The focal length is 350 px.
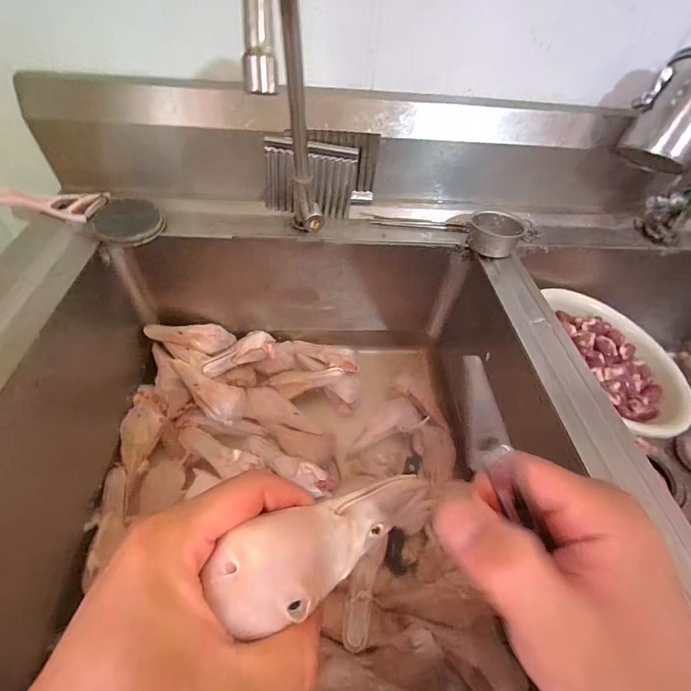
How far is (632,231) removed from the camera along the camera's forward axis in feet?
1.897

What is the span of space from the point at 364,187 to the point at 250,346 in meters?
0.307

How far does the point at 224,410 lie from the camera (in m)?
0.510

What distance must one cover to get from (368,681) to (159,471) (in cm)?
34.2

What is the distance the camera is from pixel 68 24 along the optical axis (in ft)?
1.551

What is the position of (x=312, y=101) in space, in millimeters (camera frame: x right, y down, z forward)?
(-50, -374, 532)

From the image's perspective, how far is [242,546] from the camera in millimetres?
148

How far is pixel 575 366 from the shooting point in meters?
0.366

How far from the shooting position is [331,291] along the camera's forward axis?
22.64 inches

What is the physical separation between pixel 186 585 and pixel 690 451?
0.770 metres

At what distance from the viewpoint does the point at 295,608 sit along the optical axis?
5.79 inches

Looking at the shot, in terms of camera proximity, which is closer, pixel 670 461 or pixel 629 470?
pixel 629 470

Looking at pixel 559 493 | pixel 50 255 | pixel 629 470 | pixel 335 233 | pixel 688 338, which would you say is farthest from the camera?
pixel 688 338

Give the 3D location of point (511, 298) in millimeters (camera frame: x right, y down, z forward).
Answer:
(204, -57, 427)

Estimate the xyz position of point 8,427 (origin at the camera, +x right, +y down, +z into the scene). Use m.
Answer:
(-0.303, 0.074, 0.312)

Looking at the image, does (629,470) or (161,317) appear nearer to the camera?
(629,470)

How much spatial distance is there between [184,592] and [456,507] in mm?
112

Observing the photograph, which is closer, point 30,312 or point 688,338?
point 30,312

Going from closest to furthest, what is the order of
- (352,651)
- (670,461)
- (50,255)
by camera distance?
(352,651) → (50,255) → (670,461)

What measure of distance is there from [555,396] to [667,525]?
121 millimetres

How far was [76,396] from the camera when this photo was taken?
40.7 centimetres

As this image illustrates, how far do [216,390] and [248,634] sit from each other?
1.316 feet

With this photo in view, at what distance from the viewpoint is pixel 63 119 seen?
1.481 feet
